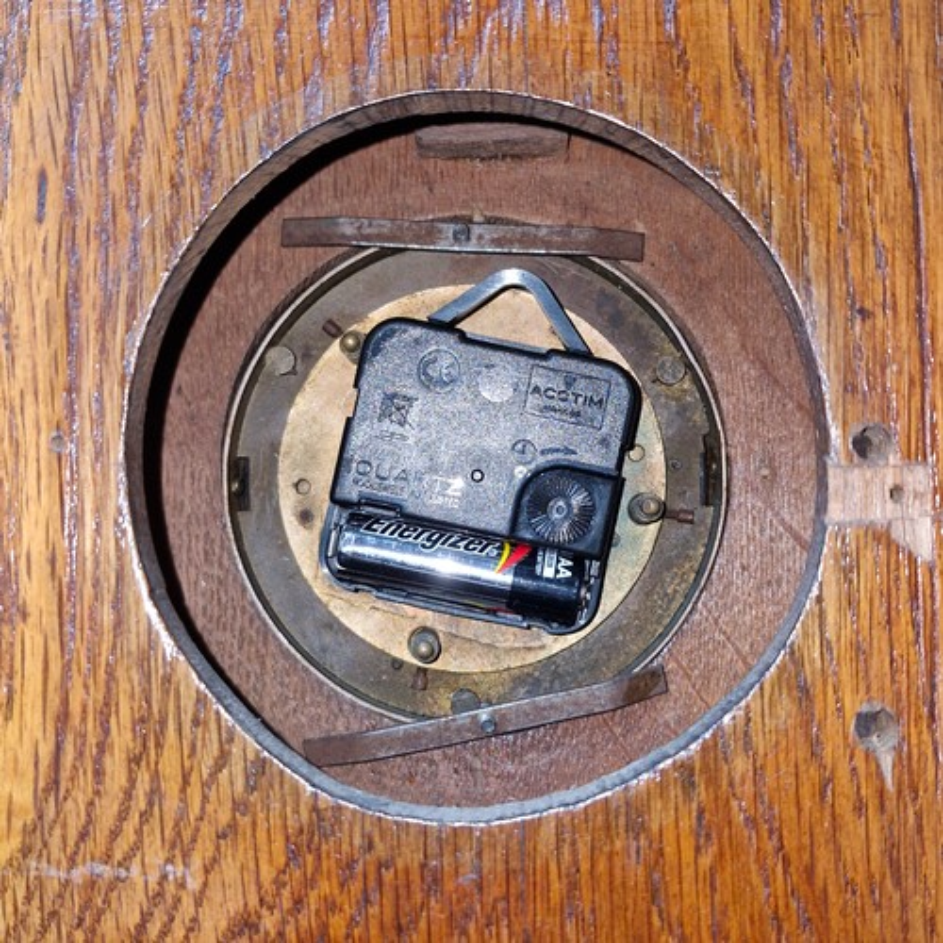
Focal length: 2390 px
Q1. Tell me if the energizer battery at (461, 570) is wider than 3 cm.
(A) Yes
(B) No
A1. B

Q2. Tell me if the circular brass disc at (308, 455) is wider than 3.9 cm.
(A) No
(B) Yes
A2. B

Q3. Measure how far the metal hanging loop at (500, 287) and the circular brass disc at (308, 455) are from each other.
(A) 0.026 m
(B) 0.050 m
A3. B

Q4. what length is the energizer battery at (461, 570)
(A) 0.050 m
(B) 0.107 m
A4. A

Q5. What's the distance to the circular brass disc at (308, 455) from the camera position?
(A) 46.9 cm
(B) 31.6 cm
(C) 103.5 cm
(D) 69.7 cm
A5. A

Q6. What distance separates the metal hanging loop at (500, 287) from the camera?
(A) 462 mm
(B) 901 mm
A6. A

